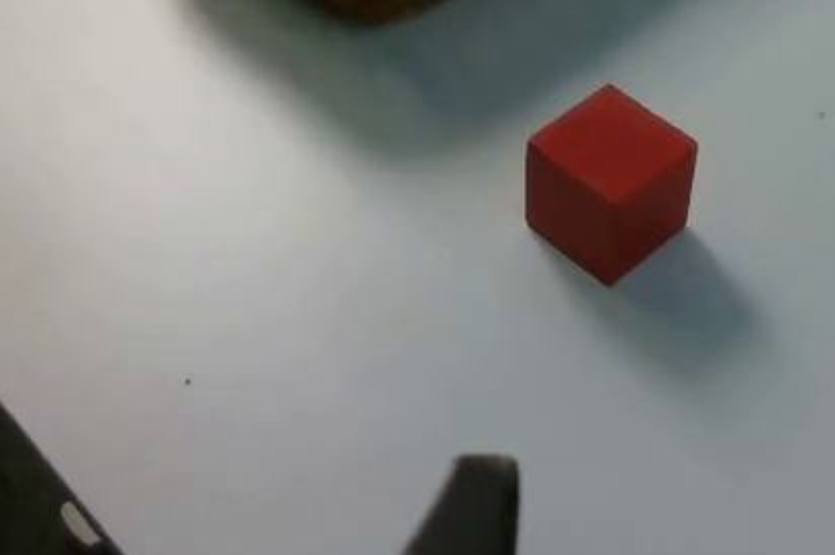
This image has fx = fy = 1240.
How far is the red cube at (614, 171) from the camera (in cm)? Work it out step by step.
Physical span ≈ 6.7 cm
Opposite edges: (558, 247), (657, 115)
Apparent span = √((657 - 558)² + (247 - 115)²) = 165 px
Depth = focal length · physical span / apparent span = 1240 · 6.7 / 165 = 50.4 cm
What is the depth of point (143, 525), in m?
0.425
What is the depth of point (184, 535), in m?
0.423
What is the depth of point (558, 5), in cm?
62.5
